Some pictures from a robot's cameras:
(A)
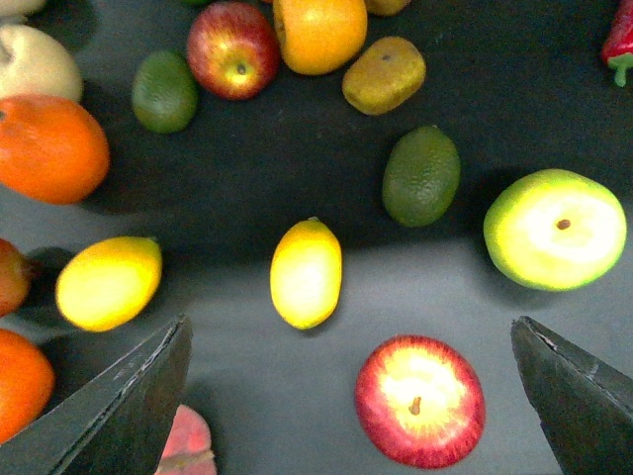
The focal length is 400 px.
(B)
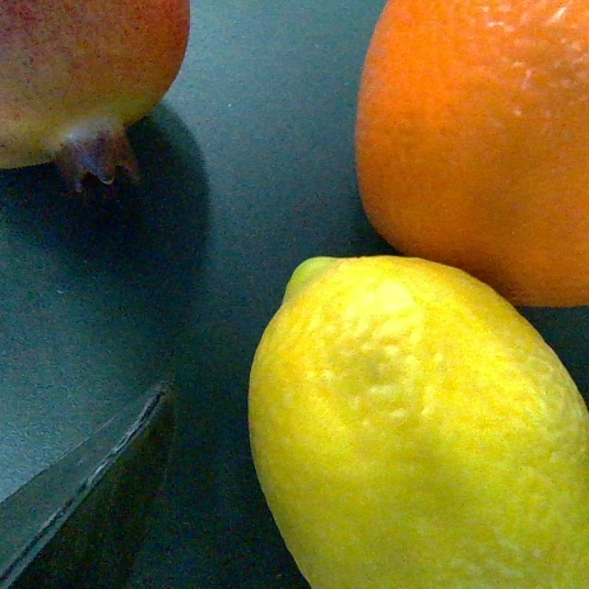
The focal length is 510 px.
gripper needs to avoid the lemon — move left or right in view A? right
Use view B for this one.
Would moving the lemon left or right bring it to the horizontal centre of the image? left
